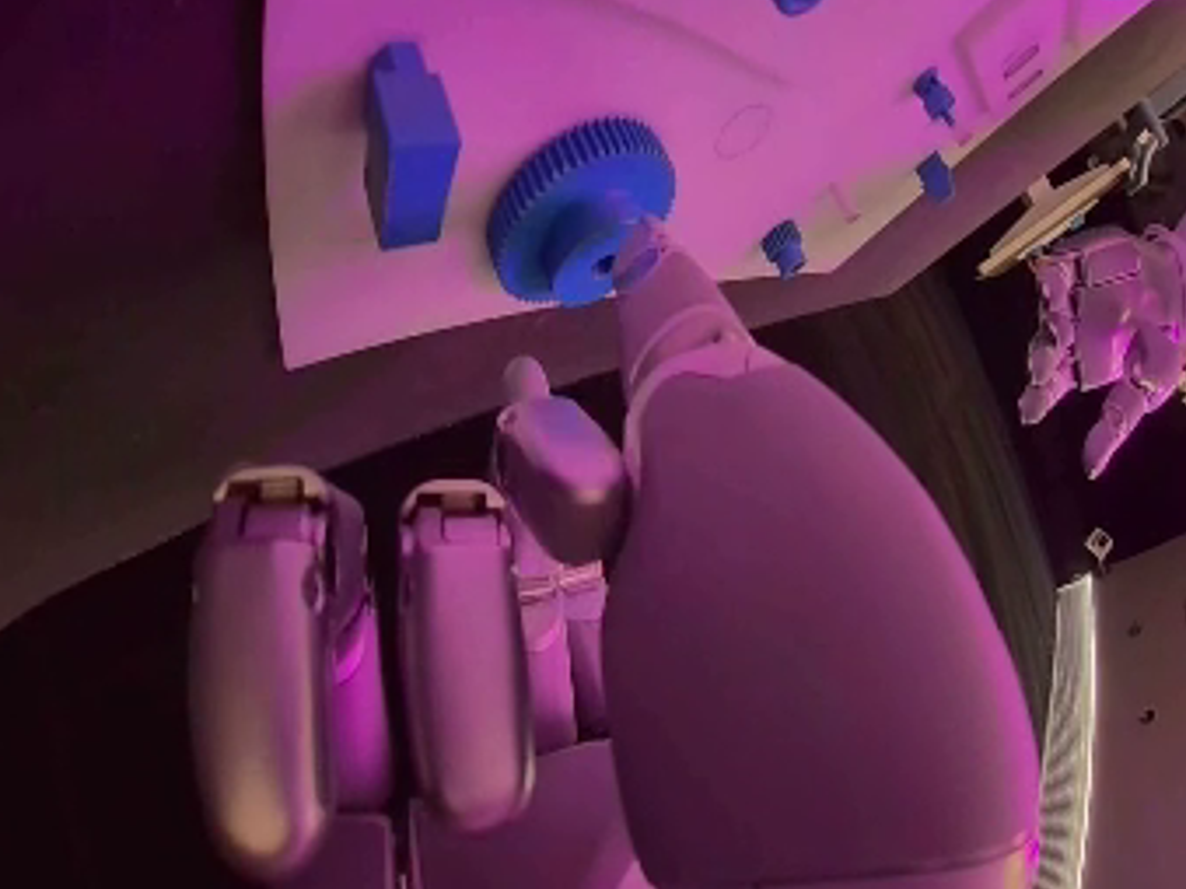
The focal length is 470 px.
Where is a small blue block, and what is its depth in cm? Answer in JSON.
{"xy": [407, 141], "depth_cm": 6.2}
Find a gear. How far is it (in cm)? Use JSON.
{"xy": [572, 211], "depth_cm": 12.4}
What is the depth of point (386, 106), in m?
0.063
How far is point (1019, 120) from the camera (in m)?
0.260
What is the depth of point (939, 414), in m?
1.436
